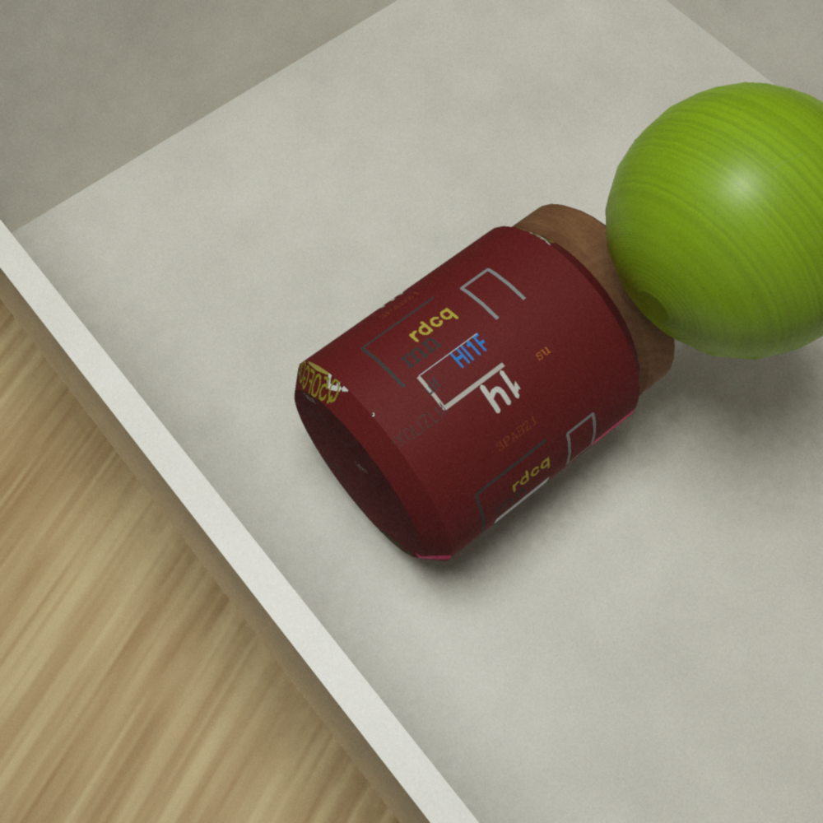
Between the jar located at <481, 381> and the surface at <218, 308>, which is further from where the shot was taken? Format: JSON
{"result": "surface at <218, 308>"}
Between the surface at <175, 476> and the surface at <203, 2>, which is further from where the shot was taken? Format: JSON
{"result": "surface at <203, 2>"}
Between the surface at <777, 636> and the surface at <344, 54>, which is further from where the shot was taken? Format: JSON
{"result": "surface at <344, 54>"}
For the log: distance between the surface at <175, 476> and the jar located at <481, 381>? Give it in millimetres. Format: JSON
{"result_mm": 96}
